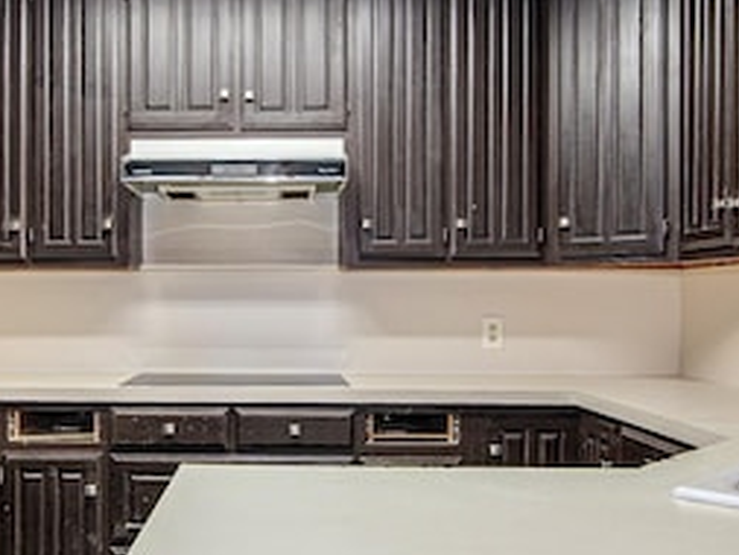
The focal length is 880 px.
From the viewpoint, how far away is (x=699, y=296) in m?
3.59

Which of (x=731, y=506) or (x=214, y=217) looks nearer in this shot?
(x=731, y=506)

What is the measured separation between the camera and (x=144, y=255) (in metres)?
3.48

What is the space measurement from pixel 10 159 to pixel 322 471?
217cm

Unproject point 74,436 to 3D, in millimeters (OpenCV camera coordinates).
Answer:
(-1036, 555, 2965)

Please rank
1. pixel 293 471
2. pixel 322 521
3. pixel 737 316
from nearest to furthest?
pixel 322 521, pixel 293 471, pixel 737 316

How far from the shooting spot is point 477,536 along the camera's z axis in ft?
3.87

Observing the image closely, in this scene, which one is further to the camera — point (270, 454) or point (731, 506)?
point (270, 454)

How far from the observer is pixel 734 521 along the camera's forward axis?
1.30 metres

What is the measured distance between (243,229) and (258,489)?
7.14 feet

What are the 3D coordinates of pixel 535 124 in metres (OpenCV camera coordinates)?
(0.60, -0.57, 3.39)

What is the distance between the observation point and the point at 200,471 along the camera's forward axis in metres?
1.57

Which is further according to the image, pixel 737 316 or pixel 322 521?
pixel 737 316

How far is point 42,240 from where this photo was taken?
10.5ft

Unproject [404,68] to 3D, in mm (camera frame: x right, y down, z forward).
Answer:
(114, -779, 3342)

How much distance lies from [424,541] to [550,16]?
2.66 meters

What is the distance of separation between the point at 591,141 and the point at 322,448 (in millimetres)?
1463

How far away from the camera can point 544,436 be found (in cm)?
311

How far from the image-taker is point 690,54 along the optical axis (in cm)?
301

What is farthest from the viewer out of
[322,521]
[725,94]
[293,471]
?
[725,94]

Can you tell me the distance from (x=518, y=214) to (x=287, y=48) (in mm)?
1065

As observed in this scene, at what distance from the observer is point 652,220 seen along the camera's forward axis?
3145 mm

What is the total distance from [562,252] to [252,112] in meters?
1.26
